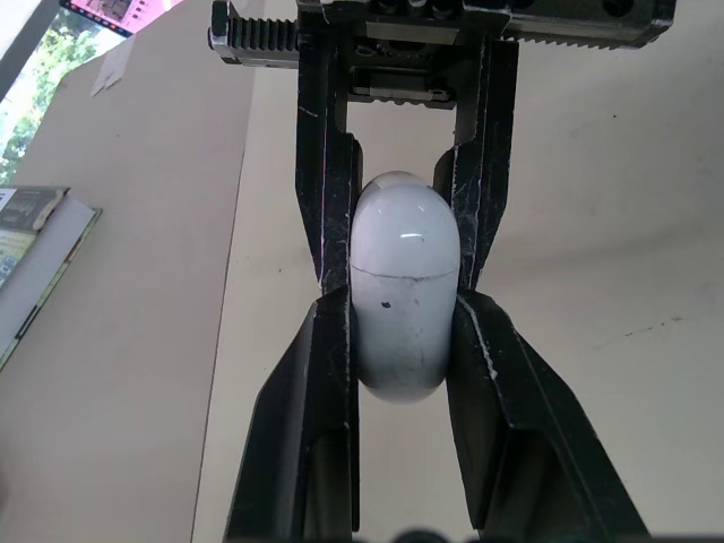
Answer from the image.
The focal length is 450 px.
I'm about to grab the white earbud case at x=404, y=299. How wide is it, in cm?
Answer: 1.9
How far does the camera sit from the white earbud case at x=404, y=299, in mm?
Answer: 76
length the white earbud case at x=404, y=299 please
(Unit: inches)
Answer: 1.7
